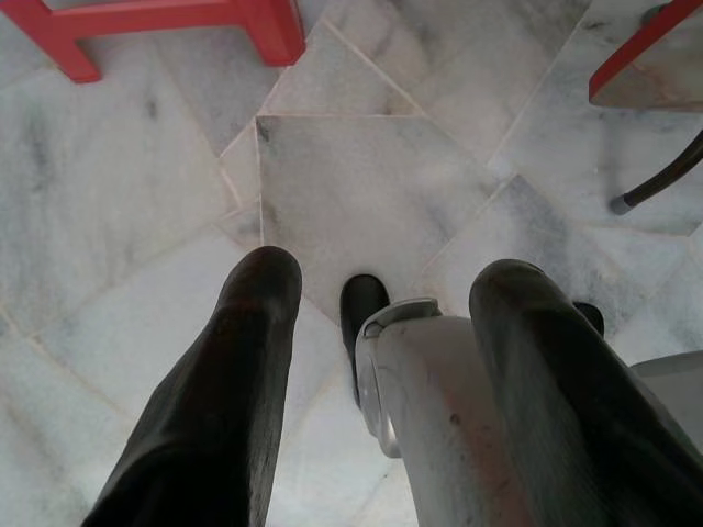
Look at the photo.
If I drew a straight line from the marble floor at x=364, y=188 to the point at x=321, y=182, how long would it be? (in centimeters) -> My estimate is 6.2 cm.
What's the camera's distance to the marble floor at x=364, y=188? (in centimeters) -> 64.4 cm from the camera.
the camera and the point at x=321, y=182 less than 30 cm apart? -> No.
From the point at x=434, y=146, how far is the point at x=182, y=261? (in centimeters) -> ~39.7 cm
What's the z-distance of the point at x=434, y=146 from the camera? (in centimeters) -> Approximately 64.6 cm.
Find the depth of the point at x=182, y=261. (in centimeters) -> About 63.8 cm.
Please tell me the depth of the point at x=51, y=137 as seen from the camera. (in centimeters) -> Looks like 63.4 cm.
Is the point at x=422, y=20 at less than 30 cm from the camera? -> No.
